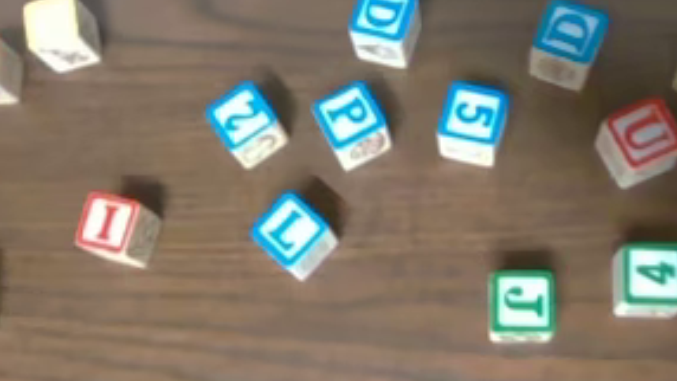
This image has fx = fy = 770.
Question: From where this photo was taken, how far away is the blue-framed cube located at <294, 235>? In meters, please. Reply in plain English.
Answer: The distance between the camera and the blue-framed cube located at <294, 235> comes out to 0.389 m.

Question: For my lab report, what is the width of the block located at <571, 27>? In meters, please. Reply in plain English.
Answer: The block located at <571, 27> has a width of 0.031 m.

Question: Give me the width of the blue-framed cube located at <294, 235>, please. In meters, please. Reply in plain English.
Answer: The true width of the blue-framed cube located at <294, 235> is 0.036 m.

